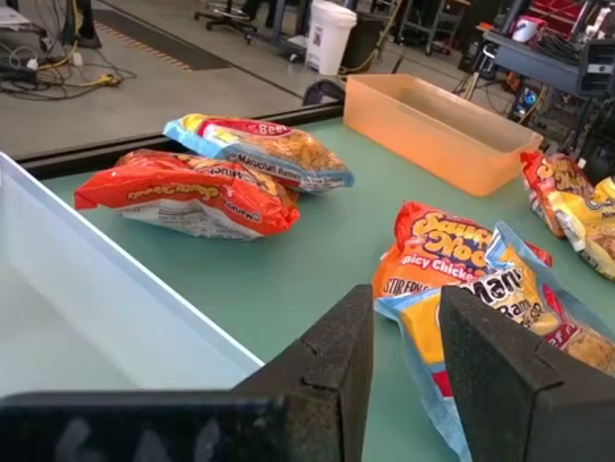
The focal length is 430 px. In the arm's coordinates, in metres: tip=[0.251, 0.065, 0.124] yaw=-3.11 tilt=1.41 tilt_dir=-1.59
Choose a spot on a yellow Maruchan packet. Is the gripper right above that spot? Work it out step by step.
Yellow Maruchan packet: at (607, 226)
Spot straight below the gripper: below the image
Gap right in the image ≈ 0.289 m
Gap up in the image ≈ 0.327 m
Image right, in the arm's axes = (cos(yaw), sin(yaw)) = (cos(-3.11), sin(-3.11)) = (-1.000, -0.032)
Image up, in the arm's axes = (-sin(yaw), cos(yaw)) = (0.032, -1.000)
Move = gap right × image right + gap up × image up = 0.289 × (-1.000, -0.032) + 0.327 × (0.032, -1.000) = (-0.279, -0.336) m
Target = tip + move = (0.251, 0.065) + (-0.279, -0.336) = (-0.028, -0.271) m
Length of the move = √((-0.279)² + (-0.336)²) = 0.437 m
Lined up (within 0.02 m)? 0.437 ≥ 0.02, so no
